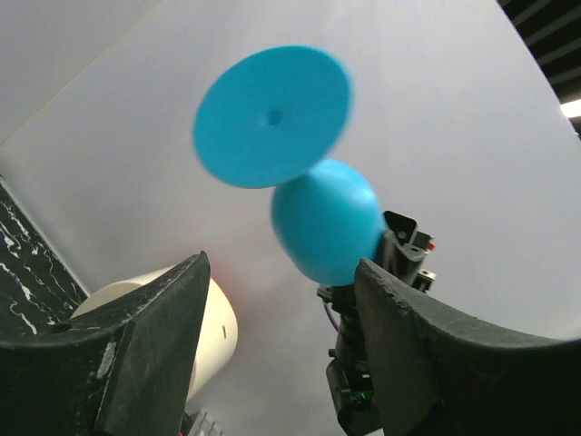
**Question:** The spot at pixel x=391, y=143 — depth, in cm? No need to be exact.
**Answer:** 66 cm

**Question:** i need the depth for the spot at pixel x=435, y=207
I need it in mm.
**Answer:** 660 mm

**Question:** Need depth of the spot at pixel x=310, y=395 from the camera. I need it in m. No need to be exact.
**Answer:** 0.75 m

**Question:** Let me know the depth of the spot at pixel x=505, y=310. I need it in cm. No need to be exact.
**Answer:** 67 cm

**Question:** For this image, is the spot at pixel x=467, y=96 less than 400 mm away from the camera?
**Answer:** no

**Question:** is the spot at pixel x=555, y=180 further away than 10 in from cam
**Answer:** yes

